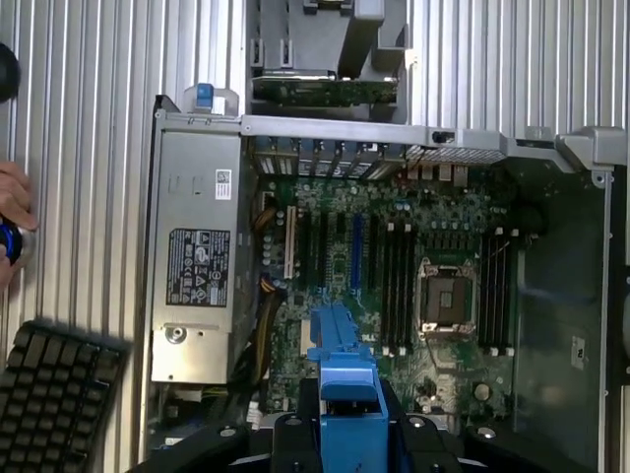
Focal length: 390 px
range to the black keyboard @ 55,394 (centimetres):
43.6
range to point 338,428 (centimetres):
10.0
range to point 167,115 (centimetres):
32.0
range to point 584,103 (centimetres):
51.7
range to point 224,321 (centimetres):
32.2
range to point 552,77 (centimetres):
51.5
